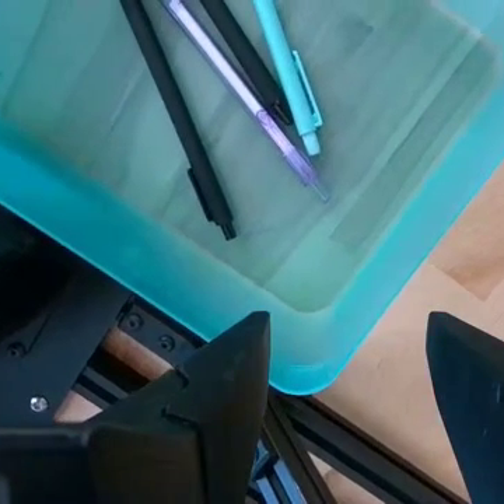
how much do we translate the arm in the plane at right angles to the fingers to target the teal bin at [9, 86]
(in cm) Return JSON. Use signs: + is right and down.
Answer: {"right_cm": -17.5, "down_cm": -5.9}
